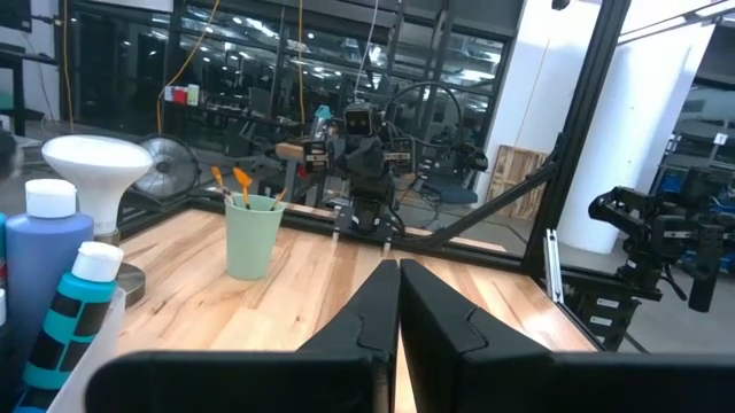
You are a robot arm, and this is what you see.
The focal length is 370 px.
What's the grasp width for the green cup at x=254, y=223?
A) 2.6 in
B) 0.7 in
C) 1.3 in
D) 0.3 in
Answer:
A) 2.6 in
